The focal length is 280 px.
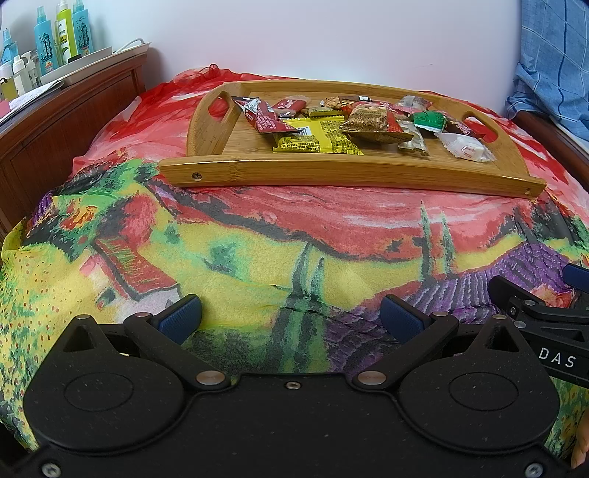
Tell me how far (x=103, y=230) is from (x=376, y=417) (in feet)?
0.766

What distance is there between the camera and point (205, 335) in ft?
0.454

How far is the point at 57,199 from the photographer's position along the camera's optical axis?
0.784ft

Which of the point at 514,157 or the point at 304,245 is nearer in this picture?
the point at 304,245

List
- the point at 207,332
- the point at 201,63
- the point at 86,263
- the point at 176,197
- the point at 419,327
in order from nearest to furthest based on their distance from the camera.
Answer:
the point at 419,327
the point at 207,332
the point at 86,263
the point at 176,197
the point at 201,63

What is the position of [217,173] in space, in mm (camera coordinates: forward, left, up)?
(208, 59, 46)

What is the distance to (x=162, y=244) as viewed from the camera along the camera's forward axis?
182mm

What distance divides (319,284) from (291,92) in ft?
1.080

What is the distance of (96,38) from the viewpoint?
0.463 m

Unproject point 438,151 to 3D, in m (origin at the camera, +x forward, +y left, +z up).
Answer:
(0.251, -0.153, 0.084)

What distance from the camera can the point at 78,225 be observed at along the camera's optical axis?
0.659 ft

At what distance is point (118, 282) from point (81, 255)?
5.6 centimetres

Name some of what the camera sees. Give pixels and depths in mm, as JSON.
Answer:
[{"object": "bright cloth", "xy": [258, 239], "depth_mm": 184}, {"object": "snacks", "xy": [353, 125], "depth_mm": 230}, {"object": "wooden tray", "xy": [331, 175], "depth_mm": 208}]

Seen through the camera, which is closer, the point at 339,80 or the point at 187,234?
the point at 187,234

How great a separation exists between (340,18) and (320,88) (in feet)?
0.934

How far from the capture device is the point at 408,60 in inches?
20.92

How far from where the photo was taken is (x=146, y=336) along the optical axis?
0.241ft

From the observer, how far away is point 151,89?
0.502 m
